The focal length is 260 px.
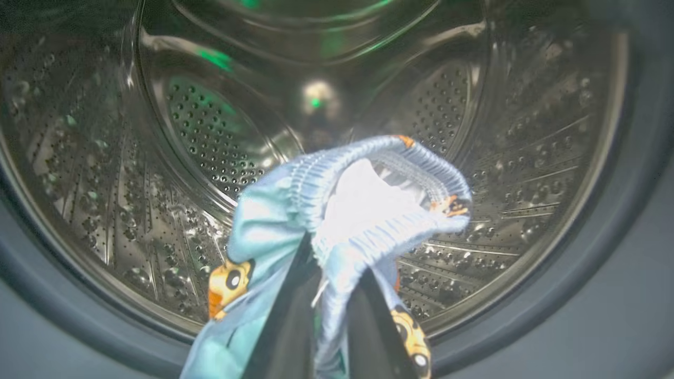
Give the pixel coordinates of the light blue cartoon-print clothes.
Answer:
(347,211)

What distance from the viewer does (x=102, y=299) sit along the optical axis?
0.168 m

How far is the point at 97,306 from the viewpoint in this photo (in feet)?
0.531
